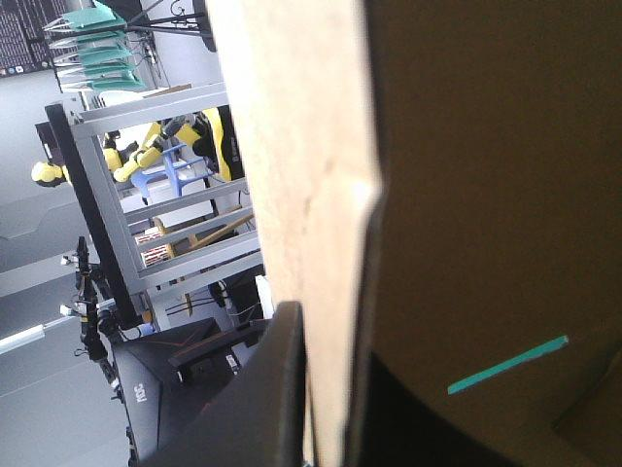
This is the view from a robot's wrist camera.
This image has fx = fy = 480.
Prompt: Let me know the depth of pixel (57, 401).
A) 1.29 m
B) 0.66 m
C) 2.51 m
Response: C

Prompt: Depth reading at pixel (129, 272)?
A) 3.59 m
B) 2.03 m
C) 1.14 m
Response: C

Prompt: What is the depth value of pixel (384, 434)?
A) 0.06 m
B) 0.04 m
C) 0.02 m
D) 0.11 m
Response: A

